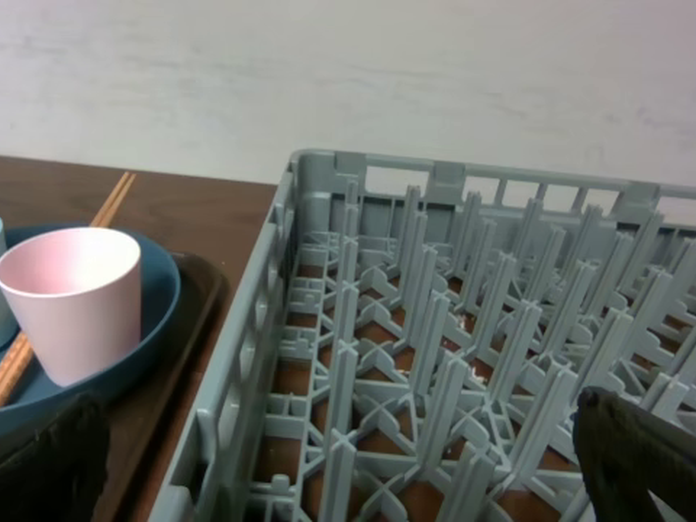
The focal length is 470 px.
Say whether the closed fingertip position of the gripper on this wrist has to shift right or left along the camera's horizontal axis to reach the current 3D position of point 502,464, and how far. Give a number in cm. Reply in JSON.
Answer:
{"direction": "right", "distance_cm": 9.0}

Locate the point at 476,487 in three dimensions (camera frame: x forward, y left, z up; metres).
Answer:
(0.234, -0.063, -0.112)

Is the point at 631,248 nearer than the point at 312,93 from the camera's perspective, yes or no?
Yes

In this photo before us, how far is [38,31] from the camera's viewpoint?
52.1 cm

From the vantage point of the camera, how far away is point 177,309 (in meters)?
0.375

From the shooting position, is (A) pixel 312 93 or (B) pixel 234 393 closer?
(B) pixel 234 393

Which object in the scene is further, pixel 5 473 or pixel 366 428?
pixel 366 428

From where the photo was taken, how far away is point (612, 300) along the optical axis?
0.409 meters

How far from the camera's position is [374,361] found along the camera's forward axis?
0.324m

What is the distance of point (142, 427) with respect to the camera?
281 mm

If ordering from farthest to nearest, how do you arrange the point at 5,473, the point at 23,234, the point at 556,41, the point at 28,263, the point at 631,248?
the point at 556,41
the point at 631,248
the point at 23,234
the point at 28,263
the point at 5,473

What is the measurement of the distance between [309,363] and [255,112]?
342 millimetres

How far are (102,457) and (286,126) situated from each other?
512 millimetres

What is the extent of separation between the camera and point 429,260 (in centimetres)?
31.9

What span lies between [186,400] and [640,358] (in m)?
0.340

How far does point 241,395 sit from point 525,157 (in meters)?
0.472

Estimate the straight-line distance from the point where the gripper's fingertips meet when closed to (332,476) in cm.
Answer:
11.7

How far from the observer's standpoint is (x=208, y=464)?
178mm

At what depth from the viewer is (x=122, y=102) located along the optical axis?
558 mm

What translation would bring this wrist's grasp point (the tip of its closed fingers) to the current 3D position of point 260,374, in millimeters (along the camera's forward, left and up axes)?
(175, 47, -31)

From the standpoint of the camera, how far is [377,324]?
1.240ft

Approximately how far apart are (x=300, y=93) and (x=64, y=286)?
1.141 feet

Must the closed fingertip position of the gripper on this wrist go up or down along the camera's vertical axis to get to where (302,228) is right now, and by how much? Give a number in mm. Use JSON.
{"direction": "up", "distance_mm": 65}

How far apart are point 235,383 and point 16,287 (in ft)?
0.497

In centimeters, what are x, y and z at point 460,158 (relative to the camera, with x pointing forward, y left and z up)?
(57.1, -13.5, 12.3)

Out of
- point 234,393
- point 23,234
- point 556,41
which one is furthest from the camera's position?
point 556,41

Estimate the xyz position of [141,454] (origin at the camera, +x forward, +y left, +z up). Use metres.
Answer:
(0.261, 0.117, -0.110)
